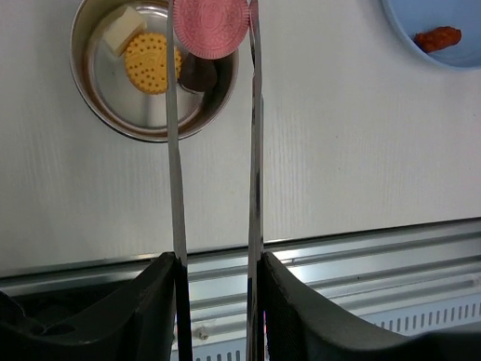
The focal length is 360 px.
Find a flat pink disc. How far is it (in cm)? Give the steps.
Location: (210, 21)
Opposite edges: (172, 25), (248, 25)
Span in pixels = 248 - 172 = 76 px
Physical span: about 4.2 cm
Depth = focal length * physical span / span in pixels = 360 * 4.2 / 76 = 19.9 cm
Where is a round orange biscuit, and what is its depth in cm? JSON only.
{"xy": [147, 63], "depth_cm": 29.4}
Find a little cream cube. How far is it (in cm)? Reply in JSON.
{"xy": [125, 29], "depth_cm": 27.9}
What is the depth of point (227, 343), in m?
0.377
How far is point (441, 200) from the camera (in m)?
0.409
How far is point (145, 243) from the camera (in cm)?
34.0
